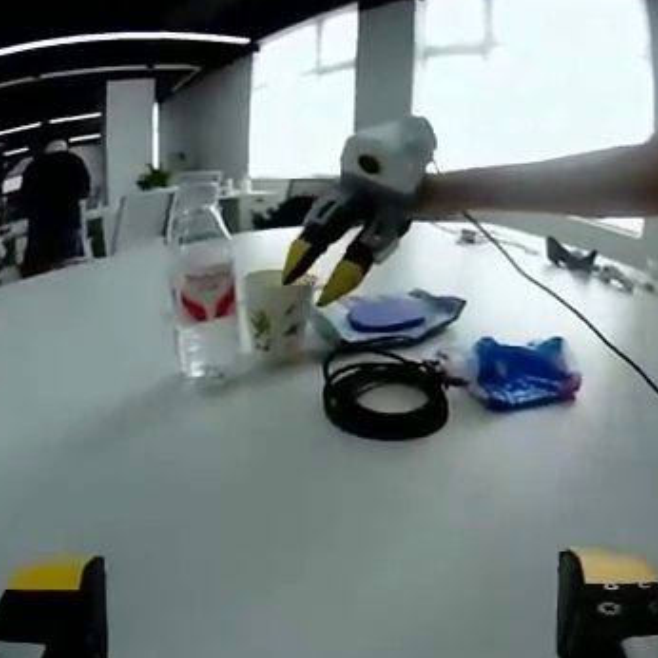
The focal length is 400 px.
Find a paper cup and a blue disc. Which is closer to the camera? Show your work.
Paper cup: pixel (278, 309), depth: about 36.3 cm
Blue disc: pixel (381, 314), depth: about 48.9 cm
Comparison: 36.3 < 48.9
Answer: paper cup
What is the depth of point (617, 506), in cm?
22.5
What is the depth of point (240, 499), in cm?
24.0
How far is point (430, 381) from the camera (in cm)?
35.0
